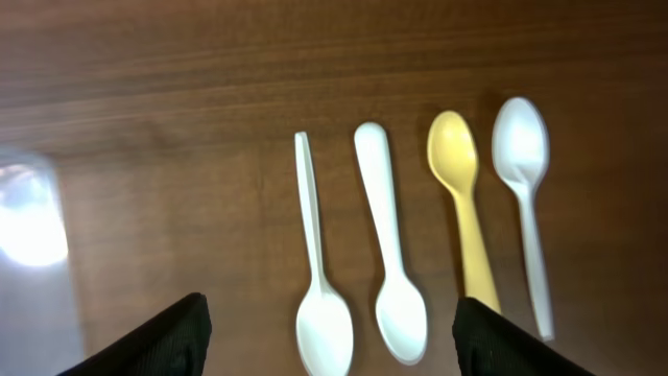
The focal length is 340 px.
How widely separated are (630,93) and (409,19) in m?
0.172

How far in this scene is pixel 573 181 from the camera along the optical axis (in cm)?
24.2

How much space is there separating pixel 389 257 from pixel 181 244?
5.61 inches

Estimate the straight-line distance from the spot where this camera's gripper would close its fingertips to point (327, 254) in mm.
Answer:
139

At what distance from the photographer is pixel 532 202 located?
0.238 metres

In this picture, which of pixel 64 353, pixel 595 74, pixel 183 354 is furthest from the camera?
pixel 595 74

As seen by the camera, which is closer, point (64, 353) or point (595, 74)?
point (64, 353)

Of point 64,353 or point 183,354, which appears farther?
point 64,353

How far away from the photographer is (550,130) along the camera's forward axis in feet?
0.796

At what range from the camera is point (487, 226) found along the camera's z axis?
0.238m

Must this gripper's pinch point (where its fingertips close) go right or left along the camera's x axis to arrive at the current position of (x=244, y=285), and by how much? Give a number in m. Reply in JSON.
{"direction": "left", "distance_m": 0.058}

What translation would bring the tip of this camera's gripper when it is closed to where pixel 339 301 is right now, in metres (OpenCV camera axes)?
(0.006, 0.041, 0.130)

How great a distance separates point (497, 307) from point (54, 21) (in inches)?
14.38

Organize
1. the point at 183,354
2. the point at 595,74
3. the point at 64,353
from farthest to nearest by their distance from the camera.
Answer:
the point at 595,74, the point at 64,353, the point at 183,354

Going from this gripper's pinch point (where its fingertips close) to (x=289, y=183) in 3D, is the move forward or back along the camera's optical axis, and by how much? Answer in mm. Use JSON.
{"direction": "forward", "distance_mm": 140}

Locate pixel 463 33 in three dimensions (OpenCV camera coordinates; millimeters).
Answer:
(96, -110, 243)

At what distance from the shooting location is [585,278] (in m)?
0.240

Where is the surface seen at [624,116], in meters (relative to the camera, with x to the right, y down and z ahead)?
(0.215, -0.052, 0.245)

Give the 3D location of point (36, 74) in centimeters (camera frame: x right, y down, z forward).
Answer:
(-20.3, -7.7, 23.1)

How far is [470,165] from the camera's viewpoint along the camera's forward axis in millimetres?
229

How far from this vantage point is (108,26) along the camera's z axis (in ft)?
0.767

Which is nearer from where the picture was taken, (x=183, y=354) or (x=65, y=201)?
(x=183, y=354)

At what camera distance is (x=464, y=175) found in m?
0.229

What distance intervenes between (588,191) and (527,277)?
0.076m

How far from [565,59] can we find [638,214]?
0.125m

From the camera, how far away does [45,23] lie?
23.2 centimetres

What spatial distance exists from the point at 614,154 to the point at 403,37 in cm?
17.5
